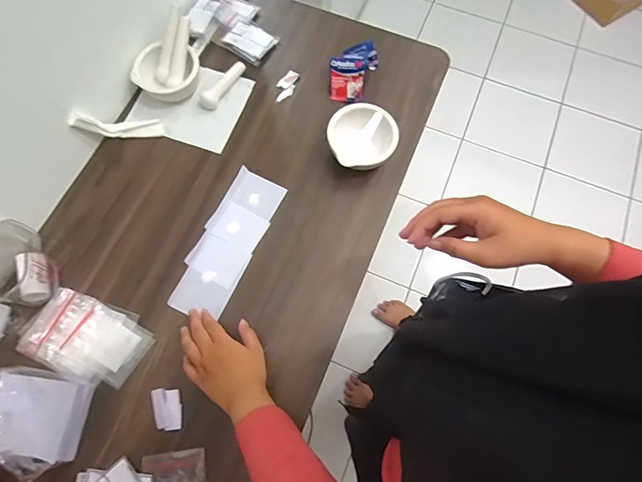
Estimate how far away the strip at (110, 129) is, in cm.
60.4
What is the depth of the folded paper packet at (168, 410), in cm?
49.2
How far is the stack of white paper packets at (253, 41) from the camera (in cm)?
67.8
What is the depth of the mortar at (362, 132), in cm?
59.4
